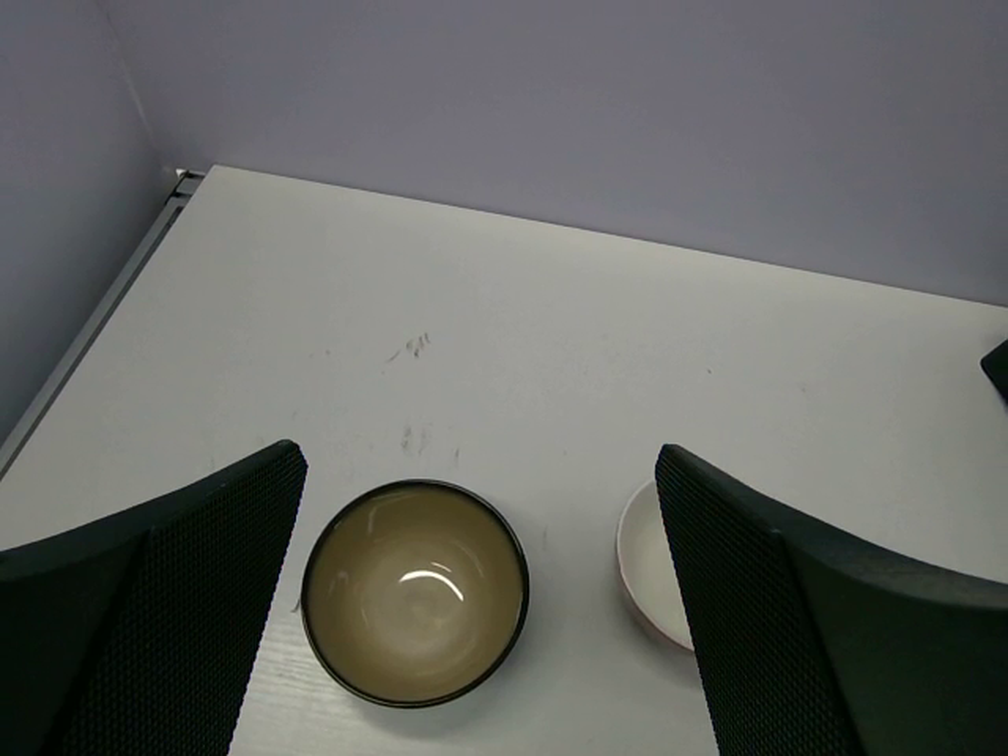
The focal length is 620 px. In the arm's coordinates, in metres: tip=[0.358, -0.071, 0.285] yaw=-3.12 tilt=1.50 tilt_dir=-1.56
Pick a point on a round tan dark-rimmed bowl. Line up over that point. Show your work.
Round tan dark-rimmed bowl: at (415, 589)
Going straight down, the gripper lands at: (443, 664)
Gap right in the picture ≈ -0.020 m
Gap up in the picture ≈ 0.044 m
Picture right, in the arm's axes = (cos(yaw), sin(yaw)) = (cos(-3.12), sin(-3.12)) = (-1.000, -0.022)
Picture up, in the arm's axes = (-sin(yaw), cos(yaw)) = (0.022, -1.000)
Move = gap right × picture right + gap up × picture up = -0.020 × (-1.000, -0.022) + 0.044 × (0.022, -1.000) = (0.021, -0.044) m
New position = tip + move = (0.358, -0.071) + (0.021, -0.044) = (0.379, -0.115) m
Distance to move = √(0.021² + (-0.044)²) = 0.049 m
Already lined up (within 0.02 m)? 0.049 ≥ 0.02, so no
